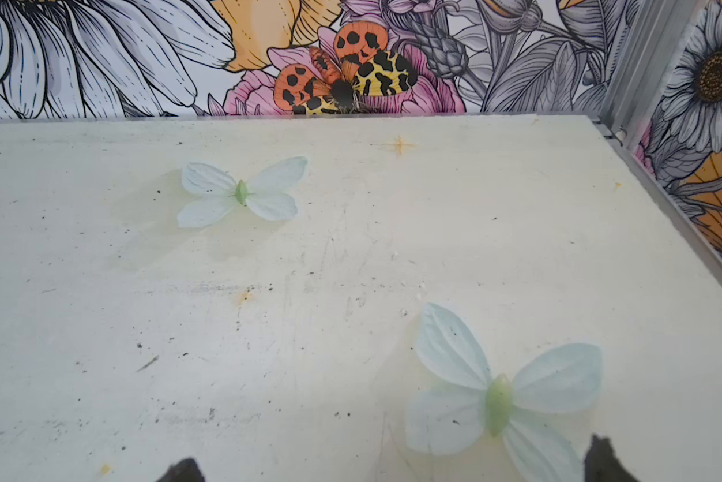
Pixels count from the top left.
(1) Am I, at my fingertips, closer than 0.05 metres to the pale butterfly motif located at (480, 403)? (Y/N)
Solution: N.
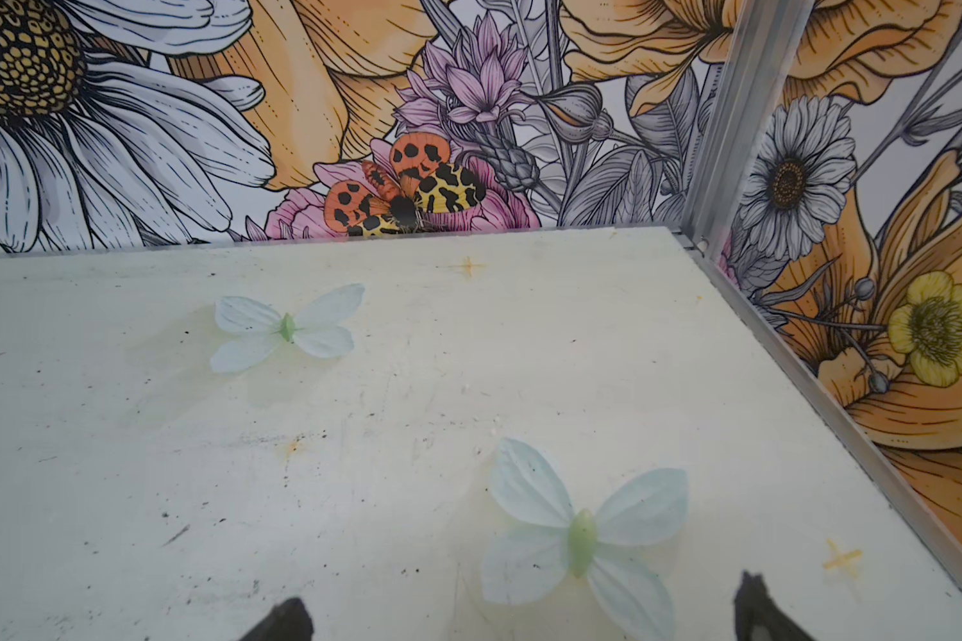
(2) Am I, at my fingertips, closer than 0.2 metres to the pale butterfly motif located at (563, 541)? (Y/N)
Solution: Y.
